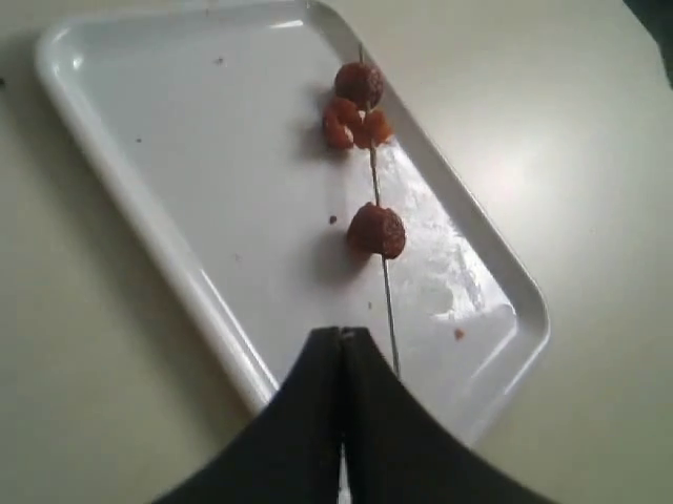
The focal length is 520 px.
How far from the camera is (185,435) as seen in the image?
18.8 cm

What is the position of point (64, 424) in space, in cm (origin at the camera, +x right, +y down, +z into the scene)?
(-8.8, 6.4, 17.1)

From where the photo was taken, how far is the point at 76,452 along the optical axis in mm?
170

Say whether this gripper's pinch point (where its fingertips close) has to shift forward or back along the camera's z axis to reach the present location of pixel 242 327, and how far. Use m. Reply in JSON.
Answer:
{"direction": "forward", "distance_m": 0.095}

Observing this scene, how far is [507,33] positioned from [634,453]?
349mm

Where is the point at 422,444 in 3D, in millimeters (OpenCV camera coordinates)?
(12, 30, 71)

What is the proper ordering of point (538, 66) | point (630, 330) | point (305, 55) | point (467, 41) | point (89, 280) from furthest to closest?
point (538, 66)
point (467, 41)
point (630, 330)
point (305, 55)
point (89, 280)

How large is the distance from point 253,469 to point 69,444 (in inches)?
5.34

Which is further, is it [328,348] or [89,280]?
[89,280]

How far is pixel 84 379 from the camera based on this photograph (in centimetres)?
18.0

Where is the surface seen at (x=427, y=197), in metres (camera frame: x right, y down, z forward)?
(0.056, -0.018, 0.311)

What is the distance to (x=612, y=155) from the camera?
0.470 metres

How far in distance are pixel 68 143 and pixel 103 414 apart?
0.355 ft

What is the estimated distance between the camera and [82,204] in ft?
0.673

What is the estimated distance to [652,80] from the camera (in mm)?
614

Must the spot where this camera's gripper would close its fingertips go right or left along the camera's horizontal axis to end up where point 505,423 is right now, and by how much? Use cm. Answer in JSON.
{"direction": "right", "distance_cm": 8.6}

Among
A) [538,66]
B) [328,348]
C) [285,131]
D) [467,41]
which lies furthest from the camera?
[538,66]

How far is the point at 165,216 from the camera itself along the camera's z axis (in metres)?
0.217

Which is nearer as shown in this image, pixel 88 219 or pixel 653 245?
pixel 88 219

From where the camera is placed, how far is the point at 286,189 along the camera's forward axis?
0.258 m

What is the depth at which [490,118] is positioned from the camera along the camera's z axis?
39.1cm

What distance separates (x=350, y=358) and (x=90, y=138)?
16.3cm

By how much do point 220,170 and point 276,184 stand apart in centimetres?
2.8

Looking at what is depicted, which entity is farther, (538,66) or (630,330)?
(538,66)

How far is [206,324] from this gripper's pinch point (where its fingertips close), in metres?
0.096

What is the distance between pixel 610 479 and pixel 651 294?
0.545ft

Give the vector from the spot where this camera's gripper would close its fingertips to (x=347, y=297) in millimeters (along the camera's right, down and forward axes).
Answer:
(4, 2, 129)
